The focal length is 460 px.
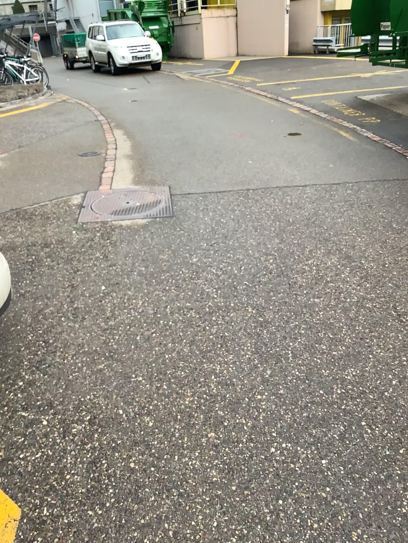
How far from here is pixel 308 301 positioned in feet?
8.95

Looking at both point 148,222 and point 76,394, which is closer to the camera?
point 76,394

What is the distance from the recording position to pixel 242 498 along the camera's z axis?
1.62 meters

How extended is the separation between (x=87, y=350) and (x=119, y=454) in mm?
716

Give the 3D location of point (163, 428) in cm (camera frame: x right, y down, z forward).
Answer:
(-16, 68, 190)

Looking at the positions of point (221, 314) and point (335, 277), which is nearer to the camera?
point (221, 314)

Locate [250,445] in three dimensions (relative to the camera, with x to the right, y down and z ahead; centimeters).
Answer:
(19, 72, 181)

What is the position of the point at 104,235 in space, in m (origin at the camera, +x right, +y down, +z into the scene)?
(-0.79, -0.24, 3.65)

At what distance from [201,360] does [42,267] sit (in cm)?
153

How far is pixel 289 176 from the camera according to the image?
4754mm

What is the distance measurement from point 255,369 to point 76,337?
987 millimetres

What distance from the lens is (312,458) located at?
5.74 feet

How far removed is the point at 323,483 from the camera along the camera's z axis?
1.65 metres

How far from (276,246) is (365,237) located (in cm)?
70

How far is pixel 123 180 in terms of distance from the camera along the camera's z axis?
15.8 ft

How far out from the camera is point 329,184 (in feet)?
14.8

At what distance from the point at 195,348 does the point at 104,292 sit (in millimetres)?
819

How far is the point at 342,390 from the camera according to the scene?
6.76 ft

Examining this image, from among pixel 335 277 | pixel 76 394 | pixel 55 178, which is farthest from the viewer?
pixel 55 178

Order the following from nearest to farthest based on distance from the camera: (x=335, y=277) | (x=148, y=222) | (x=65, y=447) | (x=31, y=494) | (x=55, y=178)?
(x=31, y=494), (x=65, y=447), (x=335, y=277), (x=148, y=222), (x=55, y=178)

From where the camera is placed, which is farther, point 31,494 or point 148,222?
point 148,222

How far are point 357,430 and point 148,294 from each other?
1.47 metres

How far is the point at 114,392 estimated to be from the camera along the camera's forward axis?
210 cm
